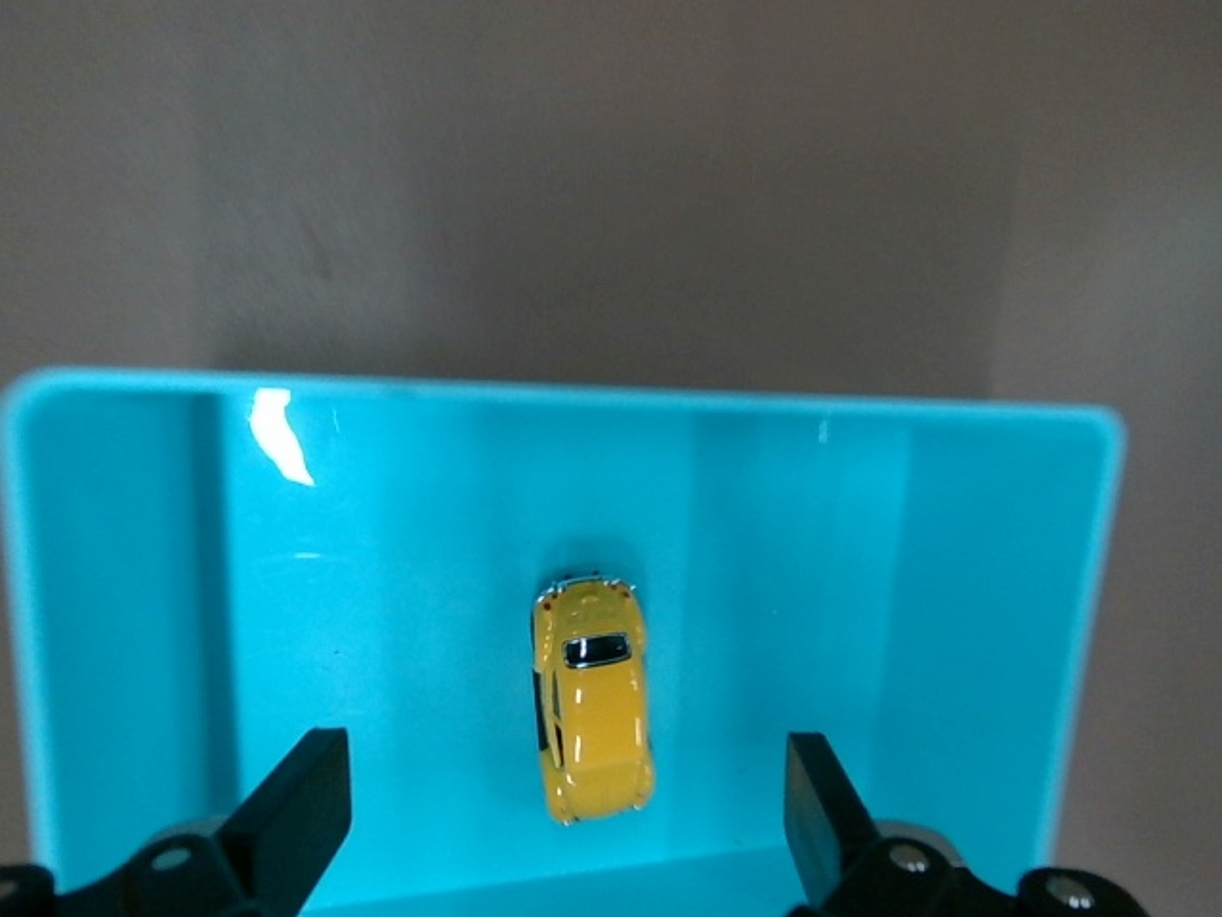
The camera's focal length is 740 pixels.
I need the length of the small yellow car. About 9.6 cm, I think.
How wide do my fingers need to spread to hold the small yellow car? I'd say 4.4 cm.
